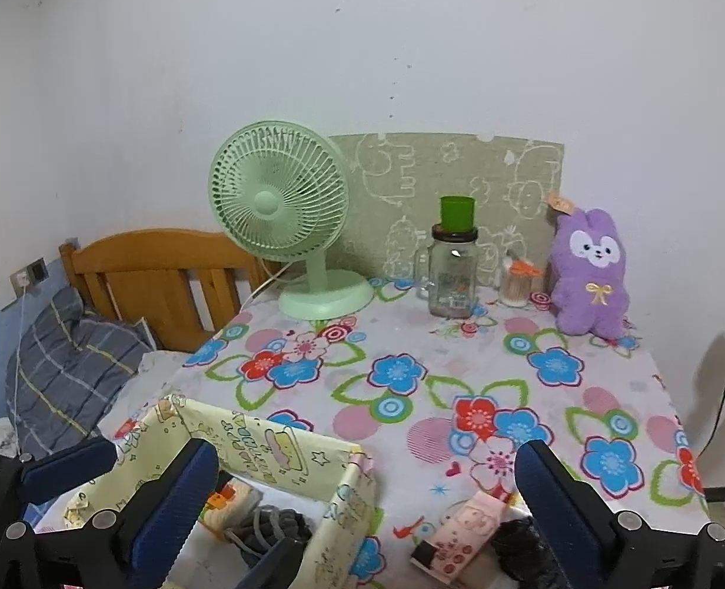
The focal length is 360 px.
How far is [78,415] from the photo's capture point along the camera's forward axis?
67.1 cm

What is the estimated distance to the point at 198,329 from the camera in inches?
36.96

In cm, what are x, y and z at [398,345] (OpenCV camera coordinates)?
(5.1, 7.1, 51.0)

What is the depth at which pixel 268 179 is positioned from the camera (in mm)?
455

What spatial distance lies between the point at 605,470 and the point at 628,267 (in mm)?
445

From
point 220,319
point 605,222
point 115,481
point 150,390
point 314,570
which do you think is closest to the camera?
point 314,570

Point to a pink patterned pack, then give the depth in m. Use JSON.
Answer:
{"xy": [457, 537], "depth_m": 0.233}

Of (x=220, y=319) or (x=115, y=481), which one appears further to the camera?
(x=220, y=319)

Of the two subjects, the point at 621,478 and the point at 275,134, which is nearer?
the point at 621,478

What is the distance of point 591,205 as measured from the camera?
0.539 m

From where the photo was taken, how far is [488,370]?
44.2 cm

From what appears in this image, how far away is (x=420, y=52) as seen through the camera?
51.8cm

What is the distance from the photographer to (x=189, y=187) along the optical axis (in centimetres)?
77.1

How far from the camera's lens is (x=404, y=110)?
57.7 cm

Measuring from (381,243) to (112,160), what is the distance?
2.645 ft

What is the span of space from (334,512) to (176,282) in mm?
859

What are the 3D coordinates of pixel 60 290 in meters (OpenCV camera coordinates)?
(-1.117, -0.056, 1.004)

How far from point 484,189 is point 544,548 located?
557mm
